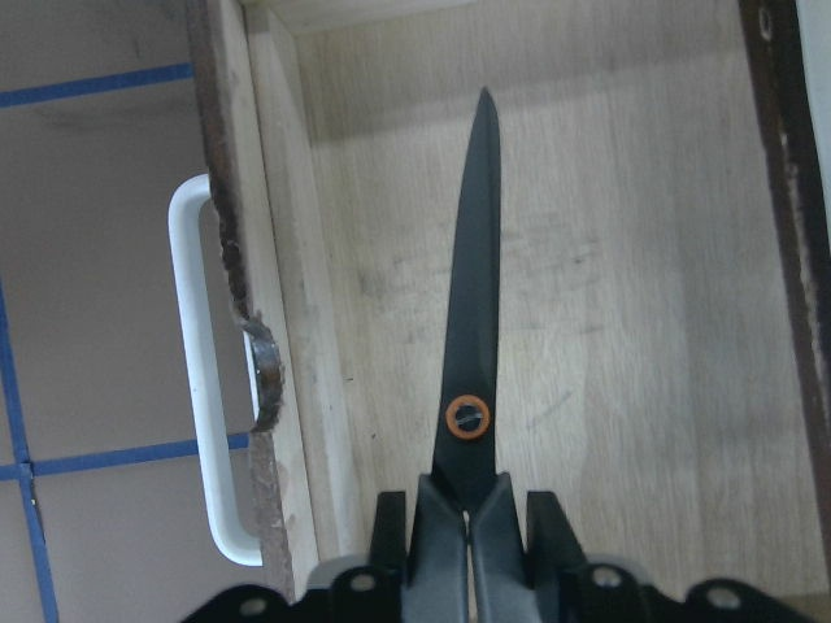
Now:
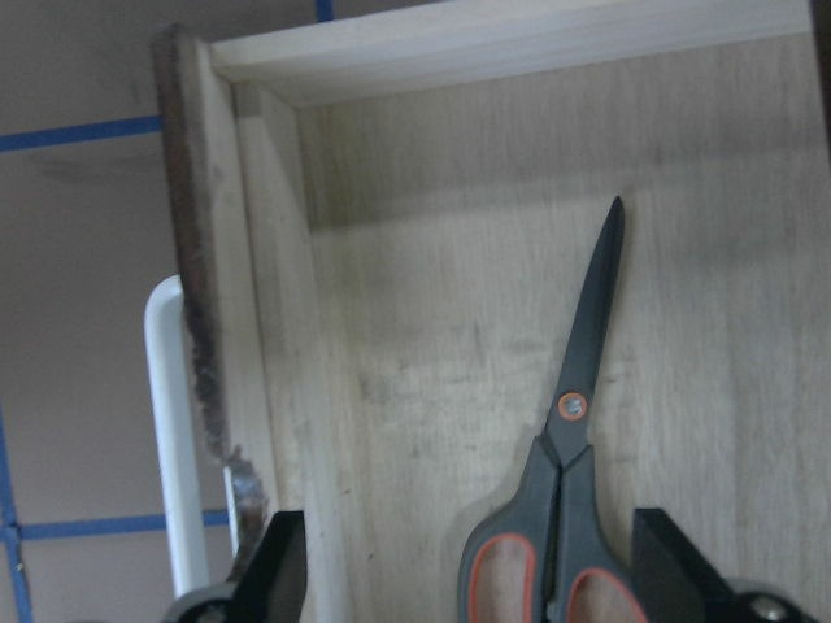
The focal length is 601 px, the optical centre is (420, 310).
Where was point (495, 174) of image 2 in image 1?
[473, 87]
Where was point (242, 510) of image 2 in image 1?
[262, 372]
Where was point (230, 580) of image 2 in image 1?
[255, 431]
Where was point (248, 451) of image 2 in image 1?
[267, 318]
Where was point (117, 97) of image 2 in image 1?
[117, 53]
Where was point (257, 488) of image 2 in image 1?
[276, 354]
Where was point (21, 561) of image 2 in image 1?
[34, 497]
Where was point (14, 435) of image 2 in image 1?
[26, 374]
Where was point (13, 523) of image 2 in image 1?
[26, 460]
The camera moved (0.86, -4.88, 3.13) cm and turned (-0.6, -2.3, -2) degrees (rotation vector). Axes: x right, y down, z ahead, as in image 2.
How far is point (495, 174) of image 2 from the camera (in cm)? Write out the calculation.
Match in image 1: (473, 87)
Lens distortion: small
Without the rotation = (473, 87) rotated by (0.6, 2.3, 2) degrees = (506, 81)
Parallax in y = 81 − 174 = -93 px
Pixels from centre = 81 − 310 = -229 px
Depth = (focal length × move down − pixels from centre × move ahead) ÷ parallax = (601 × (-4.88) − (-229) × 3.13) ÷ (-93) = (-2932.88 − (-716.77)) ÷ (-93) = -2216.11 ÷ (-93) = 23.8 cm
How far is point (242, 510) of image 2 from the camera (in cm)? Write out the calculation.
Match in image 1: (262, 372)
Lens distortion: small
Without the rotation = (262, 372) rotated by (0.6, 2.3, 2) degrees = (286, 360)
Parallax in y = 360 − 510 = -150 px
Pixels from centre = 360 − 310 = 50 px
Depth = (focal length × move down − pixels from centre × move ahead) ÷ parallax = (601 × (-4.88) − 50 × 3.13) ÷ (-150) = (-2932.88 − 156.5) ÷ (-150) = -3089.38 ÷ (-150) = 20.6 cm
